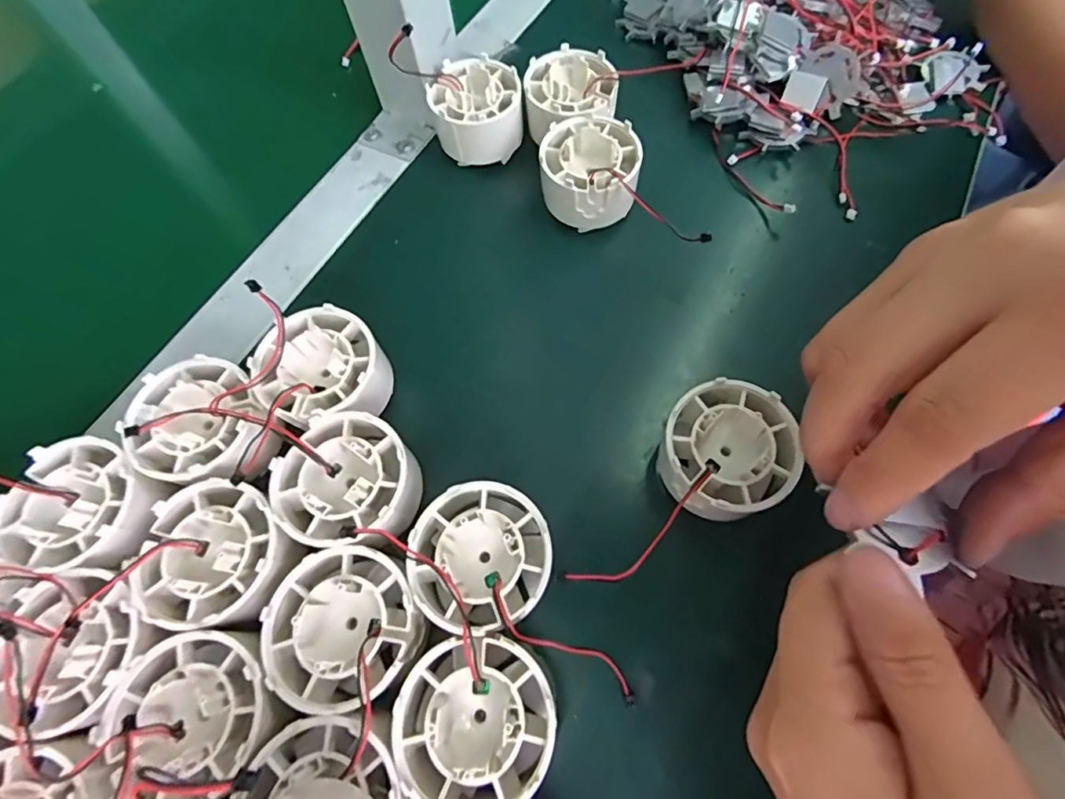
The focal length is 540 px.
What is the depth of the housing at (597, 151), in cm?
29.0
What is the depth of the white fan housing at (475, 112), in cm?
31.2
